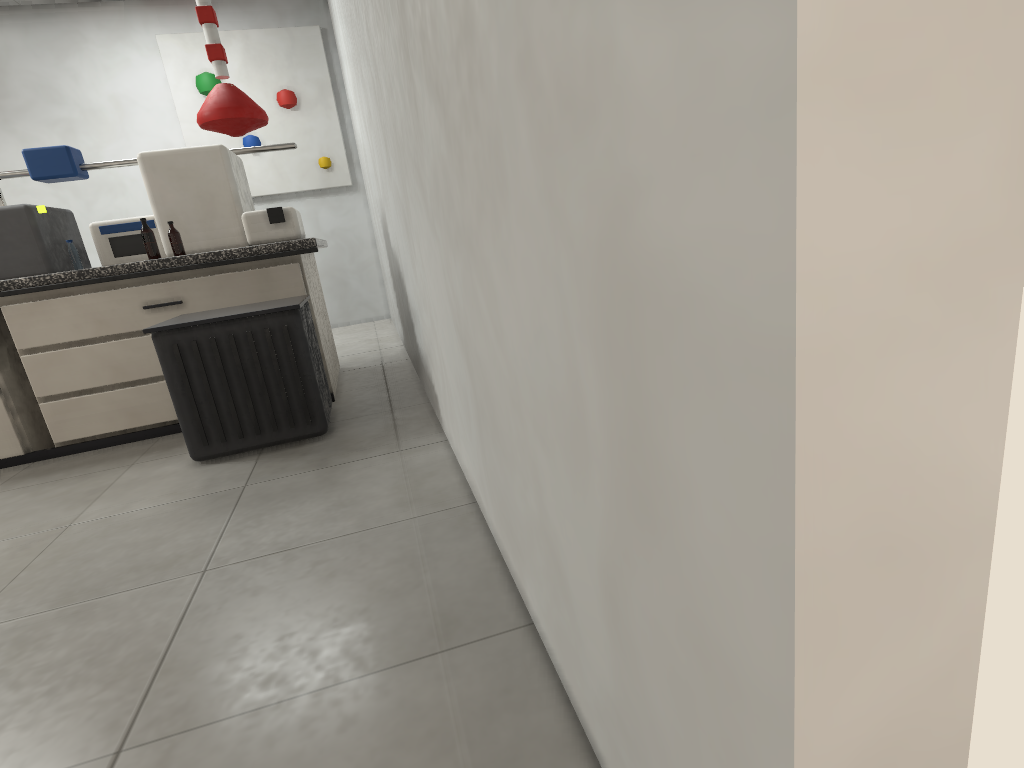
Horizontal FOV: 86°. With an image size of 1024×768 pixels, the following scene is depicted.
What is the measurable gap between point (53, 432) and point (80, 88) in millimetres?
4082

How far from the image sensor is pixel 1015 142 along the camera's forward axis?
0.282 m

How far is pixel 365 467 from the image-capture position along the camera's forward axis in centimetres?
214.1

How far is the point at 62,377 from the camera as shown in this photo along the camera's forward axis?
2758 millimetres

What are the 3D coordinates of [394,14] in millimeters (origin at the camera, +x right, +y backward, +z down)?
(-287, -1347, -903)

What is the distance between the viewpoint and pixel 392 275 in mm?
4009

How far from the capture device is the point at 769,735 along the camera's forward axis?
371 mm

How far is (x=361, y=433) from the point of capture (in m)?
2.539

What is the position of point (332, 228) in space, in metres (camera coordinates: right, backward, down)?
(-1.924, -5.908, -1.667)

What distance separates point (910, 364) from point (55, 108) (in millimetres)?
6962

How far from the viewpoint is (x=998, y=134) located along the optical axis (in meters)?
0.278

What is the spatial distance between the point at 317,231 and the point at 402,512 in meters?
4.919

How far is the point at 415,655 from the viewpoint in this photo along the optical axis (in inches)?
44.73

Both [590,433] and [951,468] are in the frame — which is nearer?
[951,468]

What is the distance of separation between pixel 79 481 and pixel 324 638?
1.936 meters

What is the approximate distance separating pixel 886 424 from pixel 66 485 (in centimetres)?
304.9

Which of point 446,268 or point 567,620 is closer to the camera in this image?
point 567,620

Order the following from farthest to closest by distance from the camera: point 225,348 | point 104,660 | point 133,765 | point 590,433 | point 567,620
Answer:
point 225,348, point 104,660, point 133,765, point 567,620, point 590,433

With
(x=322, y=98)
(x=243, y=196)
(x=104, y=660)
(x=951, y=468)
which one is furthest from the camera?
(x=322, y=98)

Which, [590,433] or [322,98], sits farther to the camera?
[322,98]

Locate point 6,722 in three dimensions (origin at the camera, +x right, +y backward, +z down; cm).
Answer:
(-102.2, -111.4, 68.4)

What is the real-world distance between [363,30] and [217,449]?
1882 millimetres

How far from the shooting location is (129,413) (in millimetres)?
2875
